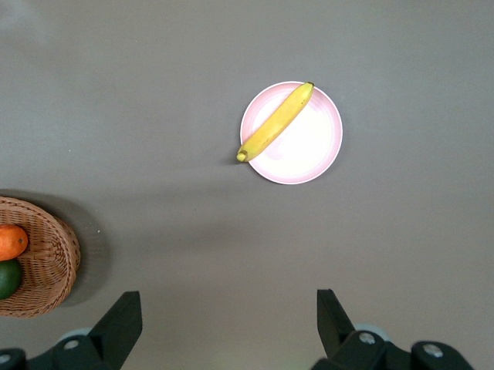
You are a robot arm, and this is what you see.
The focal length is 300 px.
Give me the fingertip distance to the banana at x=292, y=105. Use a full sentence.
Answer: Measured from the fingertips, the banana at x=292, y=105 is 43.8 cm away.
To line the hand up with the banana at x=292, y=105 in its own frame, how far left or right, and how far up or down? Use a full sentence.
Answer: The gripper should go 9.3 cm to the right and 16.0 cm up.
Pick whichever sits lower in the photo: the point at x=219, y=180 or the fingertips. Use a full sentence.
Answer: The fingertips are lower in the photo.
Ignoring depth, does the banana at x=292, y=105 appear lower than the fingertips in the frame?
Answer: No.
